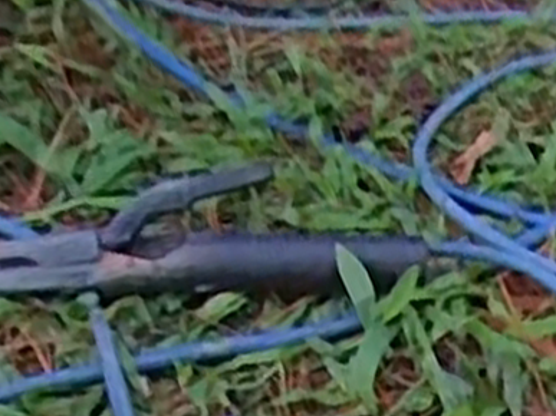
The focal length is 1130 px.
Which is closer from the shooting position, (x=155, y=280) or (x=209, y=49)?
(x=155, y=280)

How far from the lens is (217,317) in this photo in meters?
0.701

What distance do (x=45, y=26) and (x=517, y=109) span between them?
37.5 centimetres

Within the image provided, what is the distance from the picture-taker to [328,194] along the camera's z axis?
2.576 ft

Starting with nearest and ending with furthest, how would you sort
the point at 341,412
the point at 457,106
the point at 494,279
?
the point at 341,412 → the point at 494,279 → the point at 457,106

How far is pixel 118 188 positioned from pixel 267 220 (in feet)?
0.336

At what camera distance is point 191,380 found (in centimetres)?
66.3

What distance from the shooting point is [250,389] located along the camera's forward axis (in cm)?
65.6

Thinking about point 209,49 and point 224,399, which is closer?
point 224,399

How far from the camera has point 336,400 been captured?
660 mm

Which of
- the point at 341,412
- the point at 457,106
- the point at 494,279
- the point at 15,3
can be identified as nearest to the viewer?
the point at 341,412

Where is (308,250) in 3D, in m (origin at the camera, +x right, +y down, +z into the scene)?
(0.019, 0.027, 0.710)

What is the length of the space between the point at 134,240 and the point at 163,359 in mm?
77

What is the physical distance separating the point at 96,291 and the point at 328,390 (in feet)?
0.507

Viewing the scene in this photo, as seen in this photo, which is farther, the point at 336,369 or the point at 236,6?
the point at 236,6

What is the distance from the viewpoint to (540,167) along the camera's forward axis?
79.8 centimetres

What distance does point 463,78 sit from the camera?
2.893ft

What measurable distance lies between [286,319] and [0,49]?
0.345m

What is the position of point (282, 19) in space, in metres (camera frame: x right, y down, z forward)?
(0.004, -0.157, 0.950)

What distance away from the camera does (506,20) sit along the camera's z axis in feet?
3.120

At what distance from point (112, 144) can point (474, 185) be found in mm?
253

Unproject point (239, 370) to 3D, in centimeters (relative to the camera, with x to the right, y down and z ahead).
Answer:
(-2.2, 9.5, 66.4)

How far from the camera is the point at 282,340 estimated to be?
68.3 centimetres
